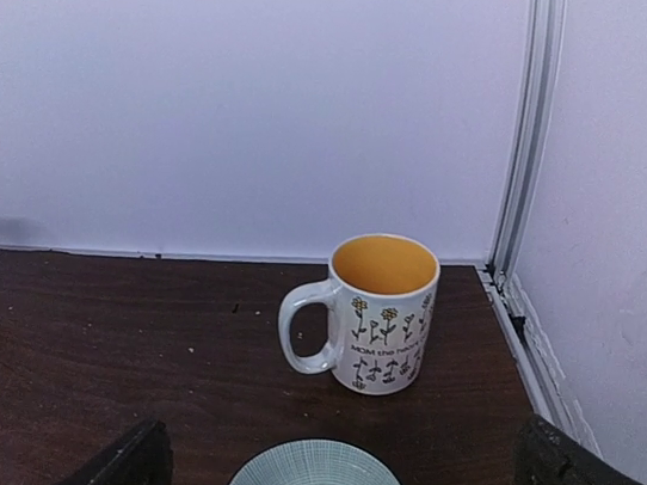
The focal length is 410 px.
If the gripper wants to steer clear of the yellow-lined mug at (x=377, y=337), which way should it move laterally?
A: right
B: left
B: left
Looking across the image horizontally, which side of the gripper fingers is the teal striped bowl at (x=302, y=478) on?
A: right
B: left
B: left
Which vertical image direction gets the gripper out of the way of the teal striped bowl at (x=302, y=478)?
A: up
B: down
A: up
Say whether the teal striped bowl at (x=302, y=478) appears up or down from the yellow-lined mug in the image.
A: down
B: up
A: down
